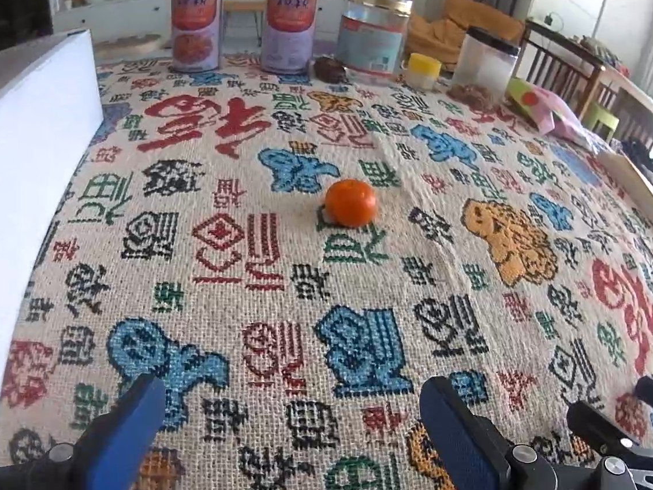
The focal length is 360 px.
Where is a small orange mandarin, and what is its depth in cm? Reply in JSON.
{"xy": [351, 201], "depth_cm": 21.3}
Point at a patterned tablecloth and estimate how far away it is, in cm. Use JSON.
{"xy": [272, 304], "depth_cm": 18.4}
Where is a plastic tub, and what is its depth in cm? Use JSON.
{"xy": [488, 62], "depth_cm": 37.1}
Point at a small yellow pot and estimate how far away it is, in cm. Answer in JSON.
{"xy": [425, 70], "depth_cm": 40.1}
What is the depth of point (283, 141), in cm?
28.5
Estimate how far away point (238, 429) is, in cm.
14.2
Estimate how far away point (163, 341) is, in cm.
16.4
